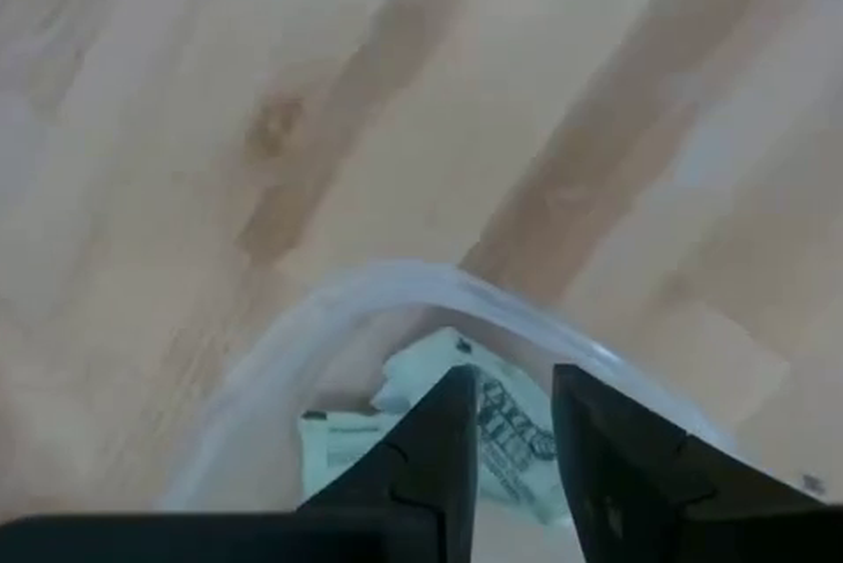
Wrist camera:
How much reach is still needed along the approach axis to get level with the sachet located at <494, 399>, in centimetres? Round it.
3 cm
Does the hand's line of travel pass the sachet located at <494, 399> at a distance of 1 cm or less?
no
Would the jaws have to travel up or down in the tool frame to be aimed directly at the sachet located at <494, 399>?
down
